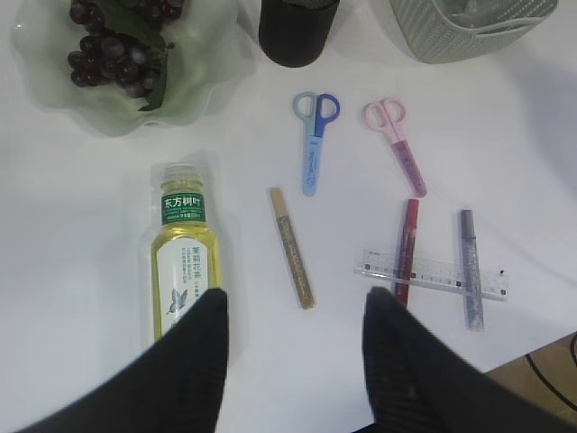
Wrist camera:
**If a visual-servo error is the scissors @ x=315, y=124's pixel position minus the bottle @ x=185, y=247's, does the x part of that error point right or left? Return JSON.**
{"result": "right"}

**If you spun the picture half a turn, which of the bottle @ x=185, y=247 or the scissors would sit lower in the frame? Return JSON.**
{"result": "the scissors"}

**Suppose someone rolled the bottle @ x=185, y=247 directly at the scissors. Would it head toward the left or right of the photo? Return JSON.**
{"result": "right"}

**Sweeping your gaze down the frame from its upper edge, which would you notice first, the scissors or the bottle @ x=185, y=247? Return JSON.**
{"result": "the scissors"}

